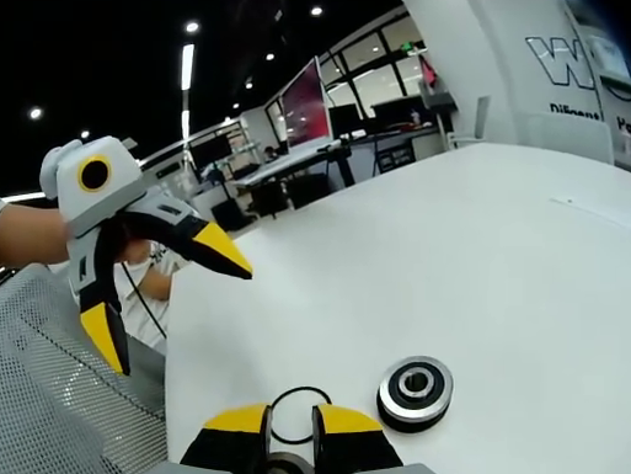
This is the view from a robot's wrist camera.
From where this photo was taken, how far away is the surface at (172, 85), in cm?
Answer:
278.4 centimeters
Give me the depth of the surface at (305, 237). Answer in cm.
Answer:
41.6 centimeters
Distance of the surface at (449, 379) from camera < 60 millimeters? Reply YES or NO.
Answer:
NO
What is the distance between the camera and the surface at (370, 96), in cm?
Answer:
345.7 centimeters
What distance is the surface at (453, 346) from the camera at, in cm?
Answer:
14.9 centimeters
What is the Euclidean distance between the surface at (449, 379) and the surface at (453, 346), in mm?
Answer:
45 millimeters
